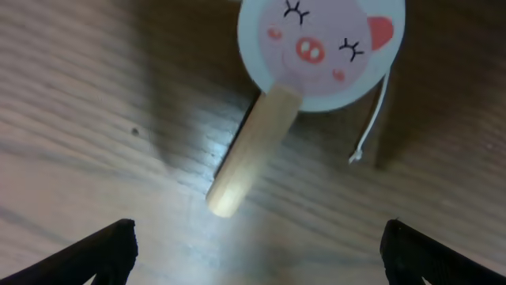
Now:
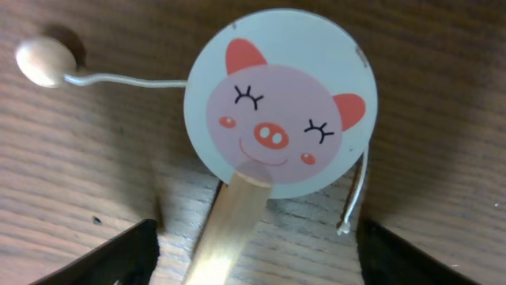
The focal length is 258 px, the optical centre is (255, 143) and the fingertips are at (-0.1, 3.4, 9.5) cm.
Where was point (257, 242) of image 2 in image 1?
[275, 166]
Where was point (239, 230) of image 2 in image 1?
[268, 138]
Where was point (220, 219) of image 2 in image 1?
[254, 127]
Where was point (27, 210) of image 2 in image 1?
[73, 115]
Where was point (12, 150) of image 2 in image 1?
[71, 54]
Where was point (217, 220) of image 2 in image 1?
[251, 127]
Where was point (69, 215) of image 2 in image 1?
[112, 124]
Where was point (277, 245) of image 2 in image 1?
[293, 170]
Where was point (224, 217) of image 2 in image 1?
[259, 124]
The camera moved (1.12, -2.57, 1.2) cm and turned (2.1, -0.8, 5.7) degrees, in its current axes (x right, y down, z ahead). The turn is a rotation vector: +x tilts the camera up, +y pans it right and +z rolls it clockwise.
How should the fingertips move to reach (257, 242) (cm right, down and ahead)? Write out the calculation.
In image 1: (275, 166)
Lens distortion: small
With the camera's turn undone = (275, 166) rotated by (-2.1, 0.8, -5.7) degrees = (281, 173)
Disparity in y = 173 - 242 = -69 px
Pixels from centre = 173 - 143 = 30 px
Depth = (focal length × move down - pixels from centre × move ahead) / disparity = (258 × (-2.57) - 30 × 1.2) / (-69) = (-663.06 - 36) / (-69) = -699.06 / (-69) = 10.1 cm
Right of the camera = (x - centre x) × depth / focal length = (257 - 255) × 10.1 / 258 = 0.1 cm
Down from the camera = (y - centre y) × depth / focal length = (242 - 143) × 10.1 / 258 = 3.9 cm
Offset = (right, down, depth) - fingertips = (0.1, 3.9, 10.1) - (-0.1, 3.4, 9.5) = (0.2, 0.5, 0.6) cm
Between the fingers? yes
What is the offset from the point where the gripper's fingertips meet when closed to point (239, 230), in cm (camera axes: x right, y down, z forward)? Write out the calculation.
In image 1: (268, 138)
Lens distortion: small
With the camera's turn undone = (268, 138) rotated by (-2.1, 0.8, -5.7) degrees = (272, 146)
Disparity in y = 146 - 230 = -84 px
Pixels from centre = 146 - 143 = 3 px
Depth = (focal length × move down - pixels from centre × move ahead) / disparity = (258 × (-2.57) - 3 × 1.2) / (-84) = (-663.06 - 3.6) / (-84) = -666.66 / (-84) = 7.9 cm
Right of the camera = (x - centre x) × depth / focal length = (239 - 255) × 7.9 / 258 = -0.5 cm
Down from the camera = (y - centre y) × depth / focal length = (230 - 143) × 7.9 / 258 = 2.7 cm
Offset = (right, down, depth) - fingertips = (-0.5, 2.7, 7.9) - (-0.1, 3.4, 9.5) = (-0.4, -0.7, -1.6) cm
Between the fingers? maybe
